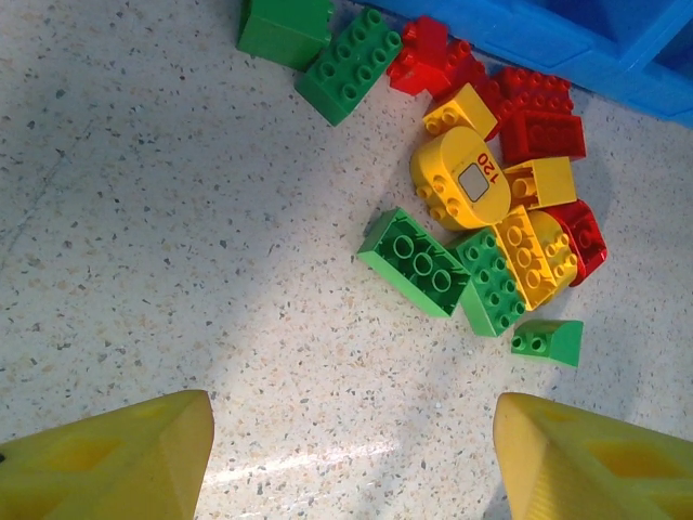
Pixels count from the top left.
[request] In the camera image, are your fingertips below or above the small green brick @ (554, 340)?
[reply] below
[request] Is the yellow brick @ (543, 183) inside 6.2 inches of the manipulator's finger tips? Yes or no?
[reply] no
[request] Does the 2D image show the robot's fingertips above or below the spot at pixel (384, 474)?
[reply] above
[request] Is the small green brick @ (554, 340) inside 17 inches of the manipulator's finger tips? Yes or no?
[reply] yes
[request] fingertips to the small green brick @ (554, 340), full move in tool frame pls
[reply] 5.1 inches to the right, 3.8 inches down, 5.9 inches forward
